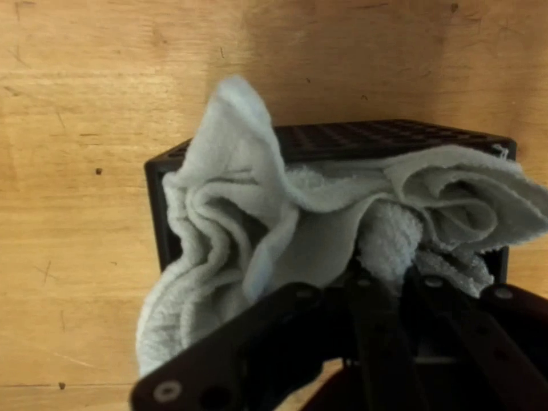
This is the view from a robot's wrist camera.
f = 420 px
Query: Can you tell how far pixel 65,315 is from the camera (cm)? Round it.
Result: 31
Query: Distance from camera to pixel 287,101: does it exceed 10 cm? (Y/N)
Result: Y.
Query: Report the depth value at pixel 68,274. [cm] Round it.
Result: 30
